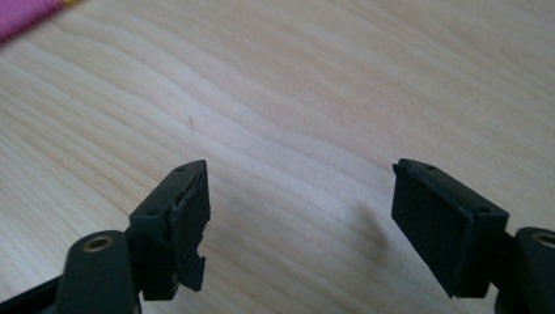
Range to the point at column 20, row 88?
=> 5.4 inches
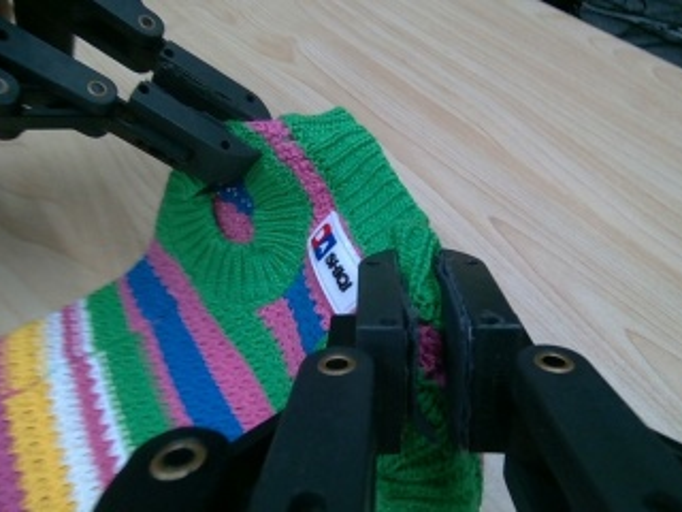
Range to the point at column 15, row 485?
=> 6.1 inches
